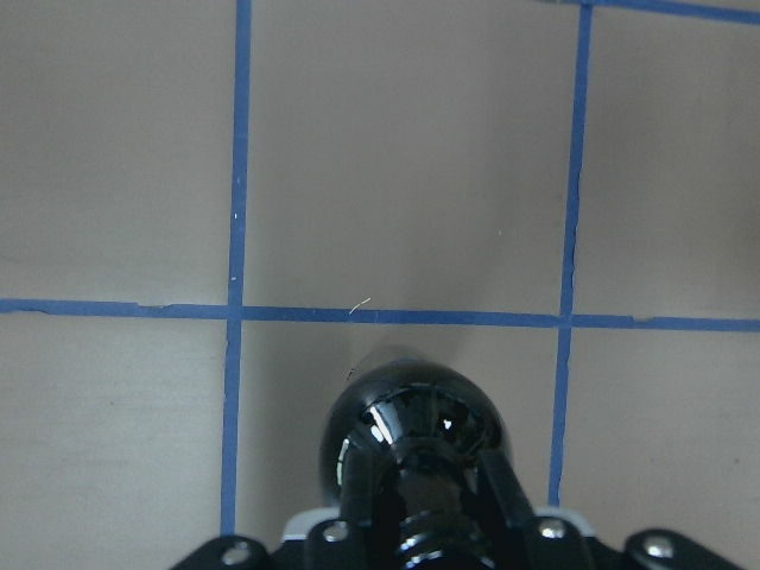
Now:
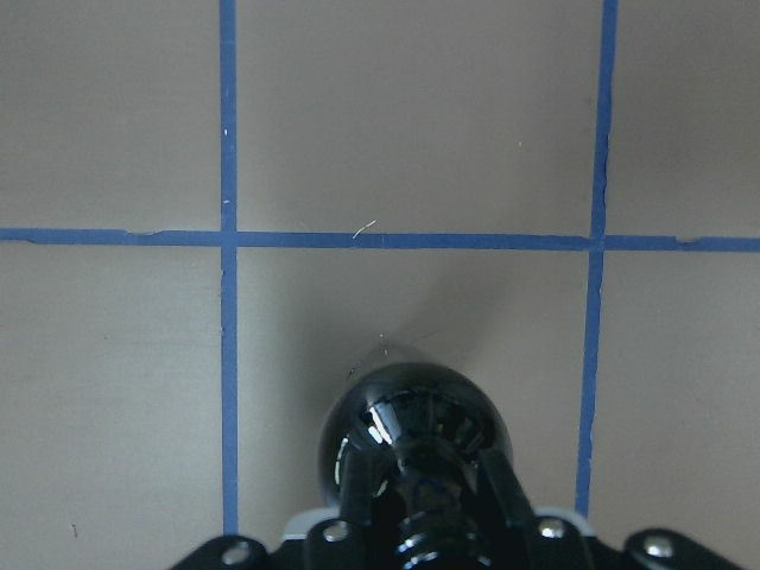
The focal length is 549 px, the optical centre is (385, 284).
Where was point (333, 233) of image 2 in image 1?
[331, 308]
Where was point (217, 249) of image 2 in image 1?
[223, 322]
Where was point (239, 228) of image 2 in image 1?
[244, 303]
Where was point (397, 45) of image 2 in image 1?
[393, 143]
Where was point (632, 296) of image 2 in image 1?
[595, 367]
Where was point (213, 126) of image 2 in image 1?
[223, 209]
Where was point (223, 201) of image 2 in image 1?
[231, 278]
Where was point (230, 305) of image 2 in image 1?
[234, 374]
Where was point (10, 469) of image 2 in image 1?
[12, 530]
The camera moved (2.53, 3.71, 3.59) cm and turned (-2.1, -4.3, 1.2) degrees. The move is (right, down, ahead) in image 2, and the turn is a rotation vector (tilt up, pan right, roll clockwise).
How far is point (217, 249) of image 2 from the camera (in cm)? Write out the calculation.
Match in image 1: (223, 322)
Lens distortion: small
Without the rotation = (223, 322) rotated by (2.1, 4.3, -1.2) degrees = (268, 304)
Parallax in y = 304 - 249 = 55 px
Pixels from centre = 304 - 284 = 20 px
Depth = (focal length * move down - pixels from centre * move ahead) / parallax = (549 * 3.71 - 20 * 3.59) / 55 = (2036.79 - 71.8) / 55 = 1964.99 / 55 = 35.7 cm
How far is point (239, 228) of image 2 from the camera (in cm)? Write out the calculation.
Match in image 1: (244, 303)
Lens distortion: small
Without the rotation = (244, 303) rotated by (2.1, 4.3, -1.2) degrees = (287, 285)
Parallax in y = 285 - 228 = 57 px
Pixels from centre = 285 - 284 = 1 px
Depth = (focal length * move down - pixels from centre * move ahead) / parallax = (549 * 3.71 - 1 * 3.59) / 57 = (2036.79 - 3.59) / 57 = 2033.2 / 57 = 35.7 cm
